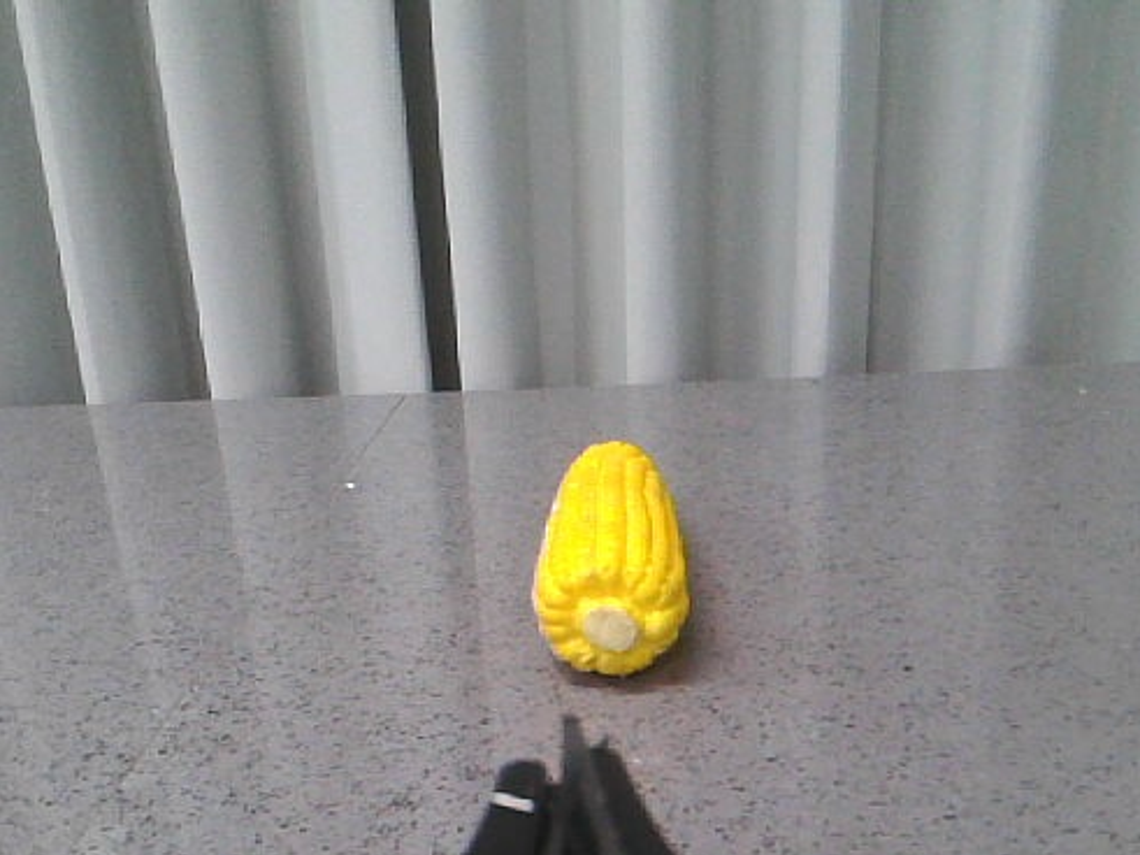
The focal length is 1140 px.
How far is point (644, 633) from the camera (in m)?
0.355
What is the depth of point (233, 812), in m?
0.312
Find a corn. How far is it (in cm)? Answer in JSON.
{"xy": [611, 602], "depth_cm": 35.2}
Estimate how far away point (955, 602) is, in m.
0.411
